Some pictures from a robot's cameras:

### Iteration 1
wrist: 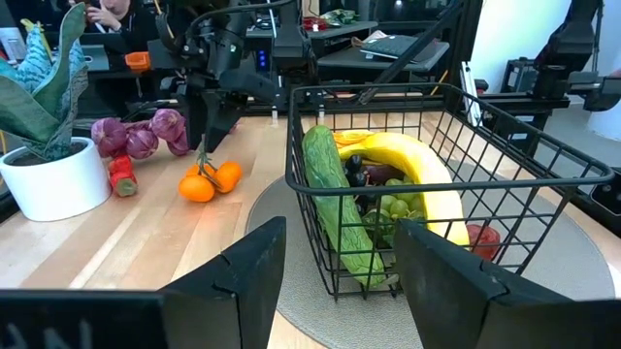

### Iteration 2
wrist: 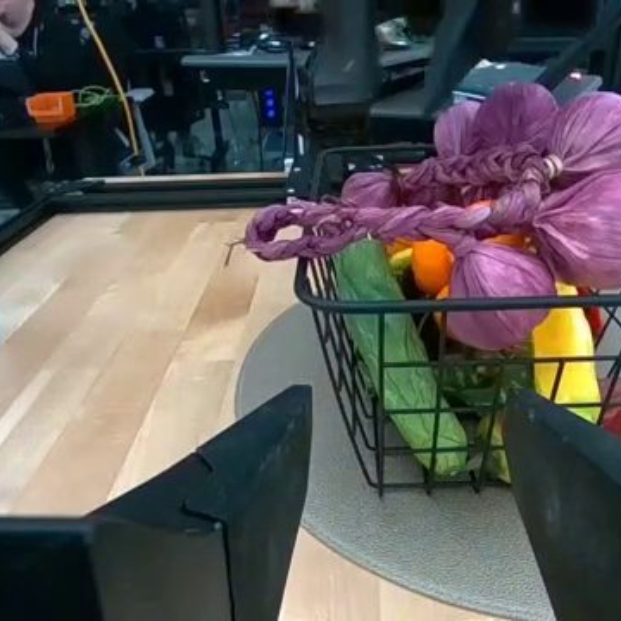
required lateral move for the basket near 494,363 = right
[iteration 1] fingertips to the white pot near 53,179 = 404 mm
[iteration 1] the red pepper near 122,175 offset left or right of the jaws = left: 271 mm
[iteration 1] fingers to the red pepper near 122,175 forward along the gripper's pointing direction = 302 mm
